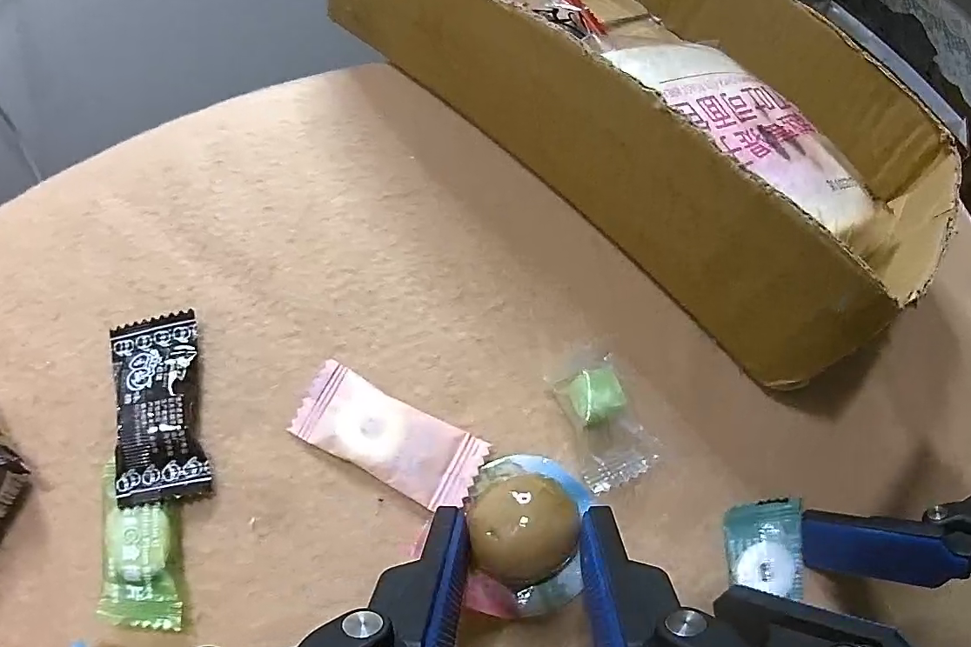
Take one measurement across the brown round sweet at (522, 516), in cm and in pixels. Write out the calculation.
Real size ≈ 2.6 cm
Edges: (518, 475), (531, 583)
Size in the image = √((531 − 518)² + (583 − 475)²) = 109 px
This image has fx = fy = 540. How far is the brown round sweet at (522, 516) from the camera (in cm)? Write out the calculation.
Distance from the camera = focal length × real size / size in the image = 540 × 2.6 / 109 = 12.9 cm
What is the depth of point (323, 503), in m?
0.124
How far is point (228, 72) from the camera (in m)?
0.466
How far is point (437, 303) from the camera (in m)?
0.152
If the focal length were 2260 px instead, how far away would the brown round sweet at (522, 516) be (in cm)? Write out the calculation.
Distance from the camera = focal length × real size / size in the image = 2260 × 2.6 / 109 = 53.9 cm
